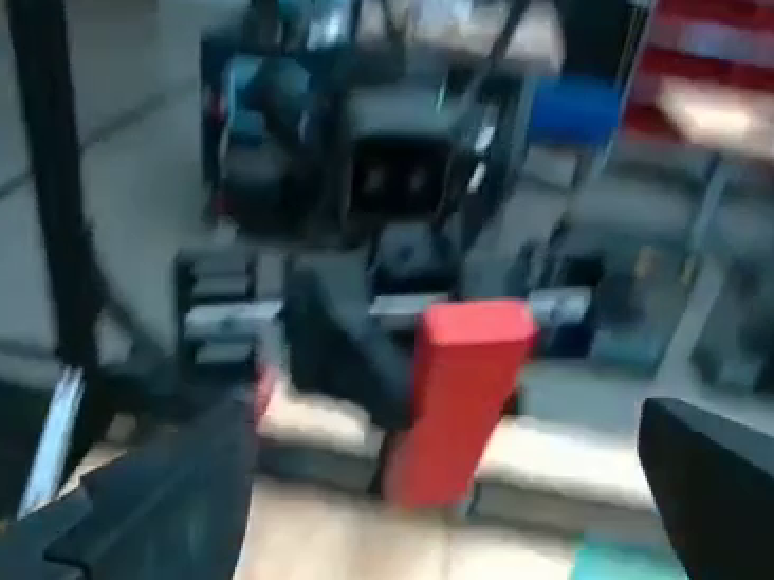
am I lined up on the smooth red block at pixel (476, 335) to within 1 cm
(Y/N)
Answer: N
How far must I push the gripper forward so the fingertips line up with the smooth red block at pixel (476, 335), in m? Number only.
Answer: 0.083
